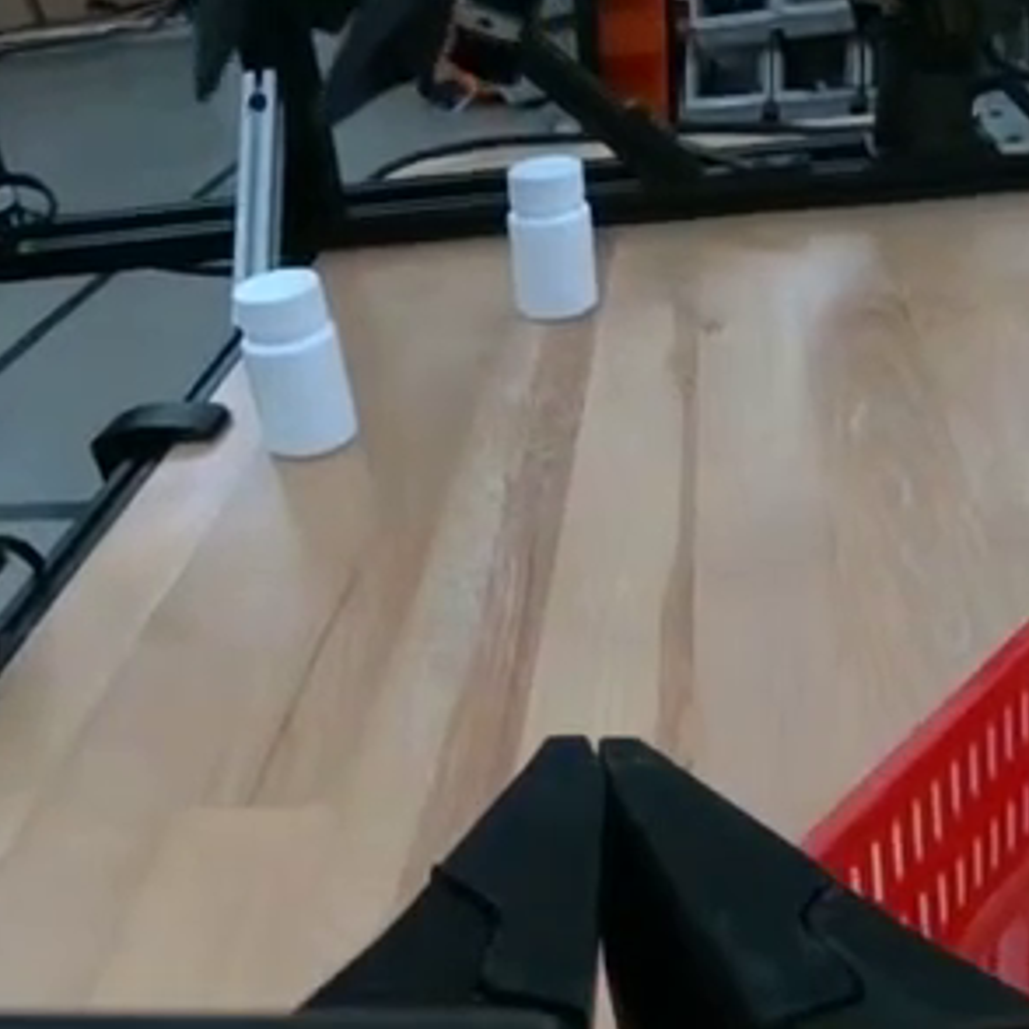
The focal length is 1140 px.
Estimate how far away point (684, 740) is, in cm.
31.2
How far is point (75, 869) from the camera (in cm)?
30.6
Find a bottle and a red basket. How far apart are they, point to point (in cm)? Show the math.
Bottle: at (554, 232), depth ≈ 54.3 cm
Red basket: at (1013, 831), depth ≈ 25.4 cm
Offset across the image ≈ 24.1 cm
Depth offset = 54.3 - 25.4 = 28.9 cm
Straight-line distance = √(offset across the image² + depth offset²) = √(24.1² + 28.9²) = 37.6 cm
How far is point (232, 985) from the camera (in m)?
0.267
